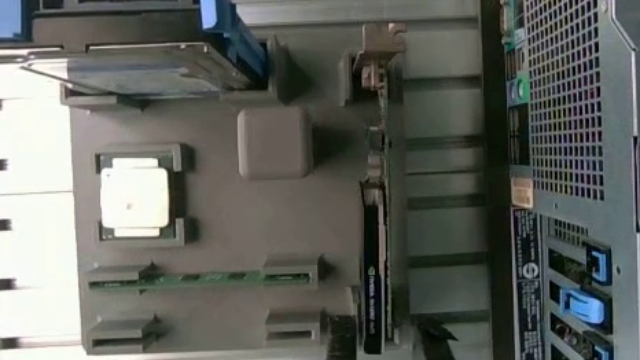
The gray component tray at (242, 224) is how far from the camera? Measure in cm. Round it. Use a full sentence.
The gray component tray at (242, 224) appears at a camera distance of 36 centimeters.

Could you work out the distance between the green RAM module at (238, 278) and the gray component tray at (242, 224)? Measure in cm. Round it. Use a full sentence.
Going straight from the green RAM module at (238, 278) to the gray component tray at (242, 224) covers 4 centimeters.

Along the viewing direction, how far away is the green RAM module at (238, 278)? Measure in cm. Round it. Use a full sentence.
The green RAM module at (238, 278) is at a depth of 34 centimeters.

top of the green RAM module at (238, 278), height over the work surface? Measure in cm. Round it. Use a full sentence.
Measured up from the work surface, the highest point of the green RAM module at (238, 278) is at 3 centimeters.

